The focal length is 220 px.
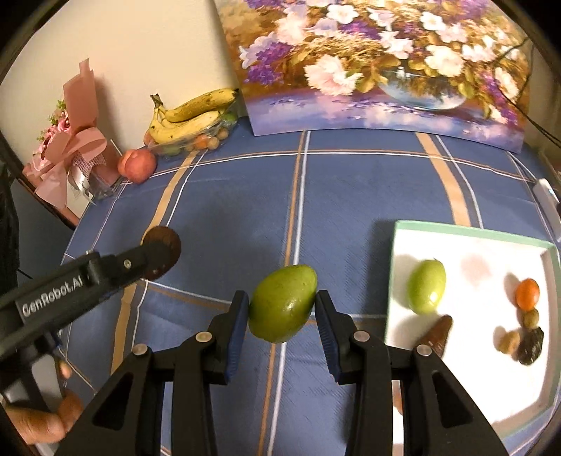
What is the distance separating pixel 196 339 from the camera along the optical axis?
7.5 cm

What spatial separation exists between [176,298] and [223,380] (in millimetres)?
197

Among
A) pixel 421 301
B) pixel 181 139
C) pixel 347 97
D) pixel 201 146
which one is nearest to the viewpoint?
pixel 421 301

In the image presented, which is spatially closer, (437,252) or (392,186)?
(437,252)

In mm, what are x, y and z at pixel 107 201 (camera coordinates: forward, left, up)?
(415, 444, 103)

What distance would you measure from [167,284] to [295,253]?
0.165 m

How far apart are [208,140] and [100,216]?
0.335 m

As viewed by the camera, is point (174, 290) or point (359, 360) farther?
point (174, 290)

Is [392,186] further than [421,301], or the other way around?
[392,186]

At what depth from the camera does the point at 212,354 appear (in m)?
0.073

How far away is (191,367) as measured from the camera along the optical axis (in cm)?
6.0

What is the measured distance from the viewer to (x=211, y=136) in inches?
13.74

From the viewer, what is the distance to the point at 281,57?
0.791 ft

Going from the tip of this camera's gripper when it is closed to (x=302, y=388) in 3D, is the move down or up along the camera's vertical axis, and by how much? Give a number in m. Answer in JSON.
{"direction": "down", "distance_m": 0.095}

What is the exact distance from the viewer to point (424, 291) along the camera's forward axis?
144 mm

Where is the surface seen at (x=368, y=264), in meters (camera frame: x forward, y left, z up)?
(0.200, -0.088, -0.023)

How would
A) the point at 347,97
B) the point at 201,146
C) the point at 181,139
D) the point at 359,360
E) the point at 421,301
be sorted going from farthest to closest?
the point at 201,146 > the point at 181,139 > the point at 347,97 > the point at 421,301 > the point at 359,360

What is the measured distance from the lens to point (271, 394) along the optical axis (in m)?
0.161

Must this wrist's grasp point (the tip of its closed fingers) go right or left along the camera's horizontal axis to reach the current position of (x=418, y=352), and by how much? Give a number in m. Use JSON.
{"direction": "right", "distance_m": 0.054}

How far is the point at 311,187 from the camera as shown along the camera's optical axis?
0.262m

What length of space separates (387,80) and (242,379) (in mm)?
435

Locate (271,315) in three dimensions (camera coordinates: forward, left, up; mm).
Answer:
(110, 4, -40)

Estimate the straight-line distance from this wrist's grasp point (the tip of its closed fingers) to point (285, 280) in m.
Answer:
0.019

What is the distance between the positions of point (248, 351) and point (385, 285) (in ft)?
0.481

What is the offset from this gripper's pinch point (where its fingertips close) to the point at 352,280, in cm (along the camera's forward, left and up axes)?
(6.8, -7.0, -0.2)

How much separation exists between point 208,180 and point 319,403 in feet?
1.098

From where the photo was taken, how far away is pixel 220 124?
337 mm
